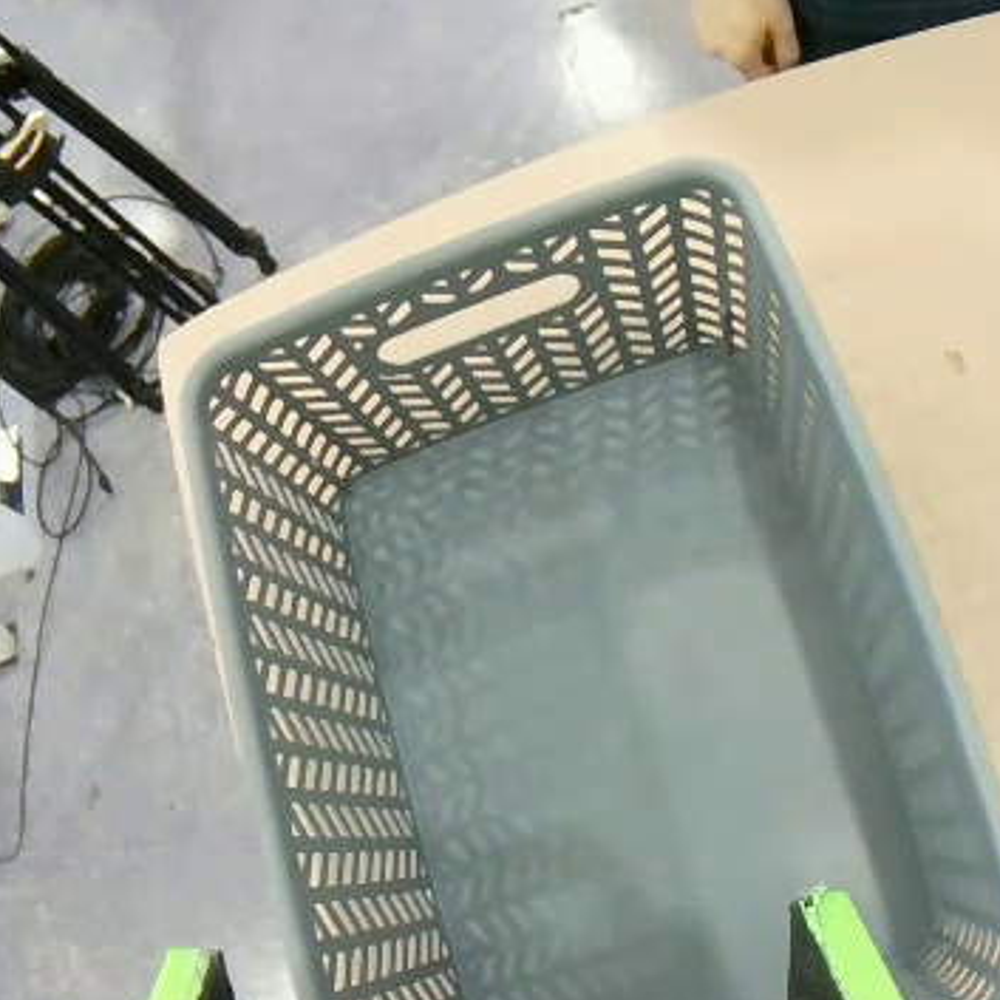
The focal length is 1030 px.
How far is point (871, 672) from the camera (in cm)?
38.7
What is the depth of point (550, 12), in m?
1.563
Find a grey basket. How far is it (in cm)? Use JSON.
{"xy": [593, 684], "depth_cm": 43.2}
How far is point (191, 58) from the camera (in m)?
1.767
